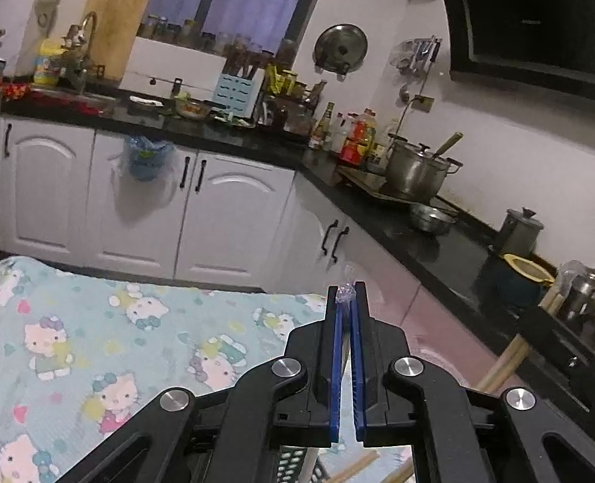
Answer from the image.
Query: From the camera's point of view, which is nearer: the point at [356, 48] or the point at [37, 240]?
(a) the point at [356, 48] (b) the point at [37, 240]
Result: b
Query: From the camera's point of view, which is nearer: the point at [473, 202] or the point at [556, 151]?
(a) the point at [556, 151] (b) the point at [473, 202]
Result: a
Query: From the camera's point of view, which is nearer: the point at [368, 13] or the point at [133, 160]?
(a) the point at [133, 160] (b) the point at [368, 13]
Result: a
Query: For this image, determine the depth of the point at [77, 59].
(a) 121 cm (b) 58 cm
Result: a
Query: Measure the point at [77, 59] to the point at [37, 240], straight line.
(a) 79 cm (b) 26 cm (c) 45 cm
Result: a
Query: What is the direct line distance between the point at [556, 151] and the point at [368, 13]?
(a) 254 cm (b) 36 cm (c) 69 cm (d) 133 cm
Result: d
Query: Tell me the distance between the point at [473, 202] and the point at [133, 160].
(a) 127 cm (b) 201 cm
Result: a
